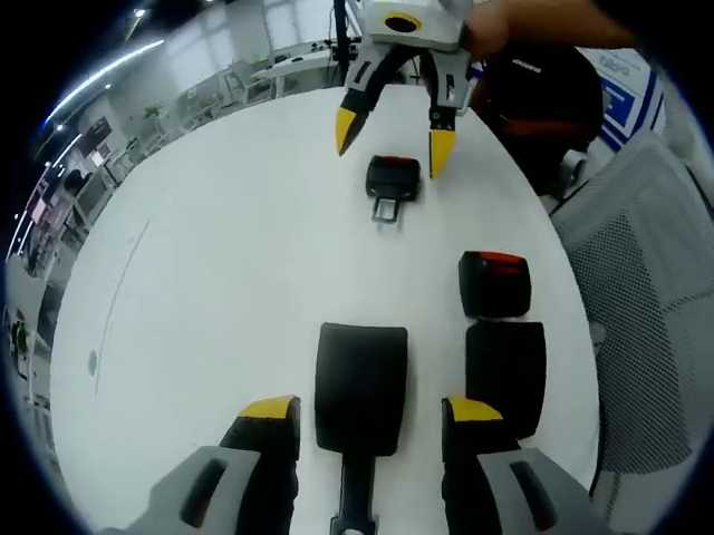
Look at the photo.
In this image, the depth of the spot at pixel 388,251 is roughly 0.19 meters.
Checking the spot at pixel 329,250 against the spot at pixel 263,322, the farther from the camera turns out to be the spot at pixel 329,250.
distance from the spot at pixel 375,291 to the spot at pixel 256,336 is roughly 0.10 meters
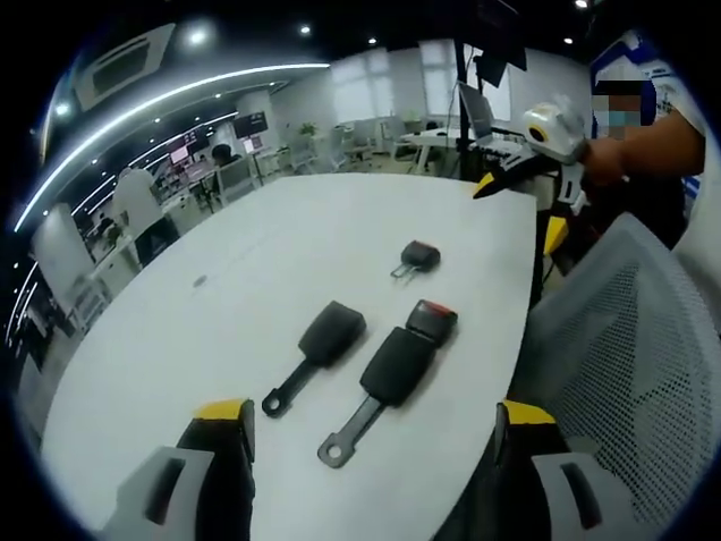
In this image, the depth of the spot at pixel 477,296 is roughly 0.29 meters.
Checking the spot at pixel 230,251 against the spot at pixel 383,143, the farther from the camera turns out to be the spot at pixel 383,143.
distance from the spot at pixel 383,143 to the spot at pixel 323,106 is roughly 1.80 meters
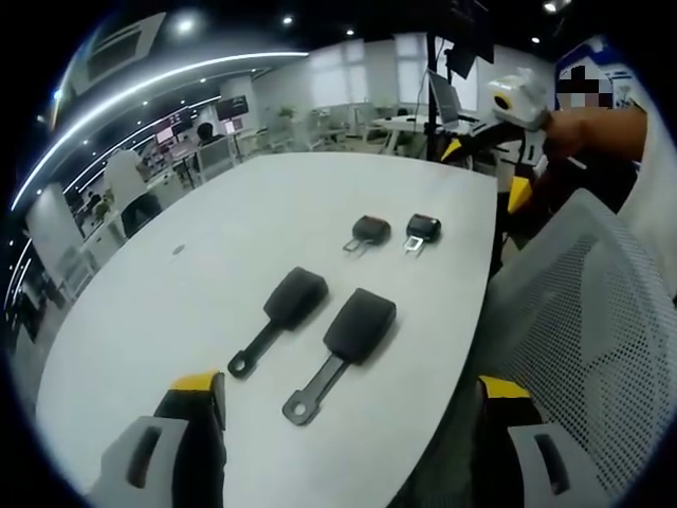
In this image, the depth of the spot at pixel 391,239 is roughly 0.34 meters.
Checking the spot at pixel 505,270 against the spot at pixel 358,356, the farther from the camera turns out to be the spot at pixel 505,270.
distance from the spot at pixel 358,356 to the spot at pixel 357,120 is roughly 4.45 meters
